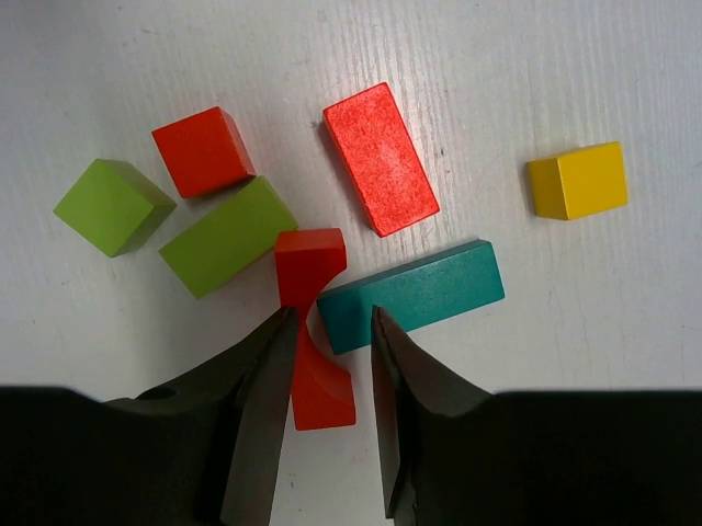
If your eyes travel up the frame, which of the red block near x=366, y=126 or the teal bar is the final one they meet? Answer: the red block
A tight bounding box around the orange block near x=310, y=256 must grow to also include the teal bar. Which side edge has to be pushed outward, the left or right one? Answer: right
If the teal bar should be pushed toward the orange block near x=310, y=256, do the fingers go on its left or right side in the camera image? Answer: right
Picture a shutter sliding up over the image from the bottom. Which gets covered first: the teal bar or the red block near x=366, y=126? Answer: the teal bar
